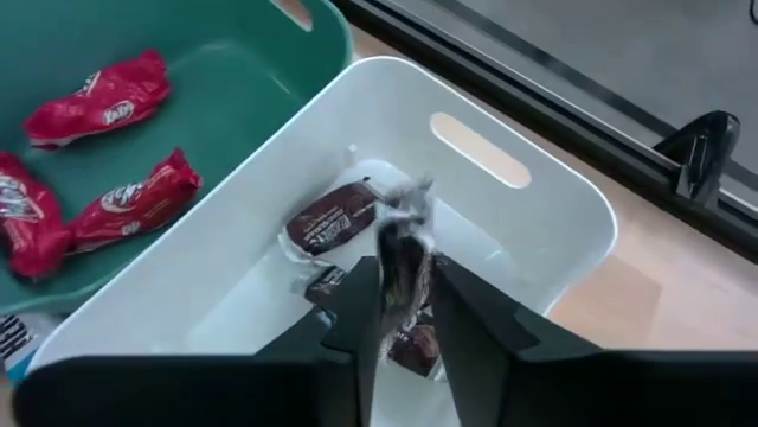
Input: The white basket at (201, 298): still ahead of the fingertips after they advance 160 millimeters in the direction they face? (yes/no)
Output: no
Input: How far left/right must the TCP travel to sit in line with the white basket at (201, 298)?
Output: 97 millimeters left
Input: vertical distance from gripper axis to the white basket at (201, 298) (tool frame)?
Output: 50 millimeters down
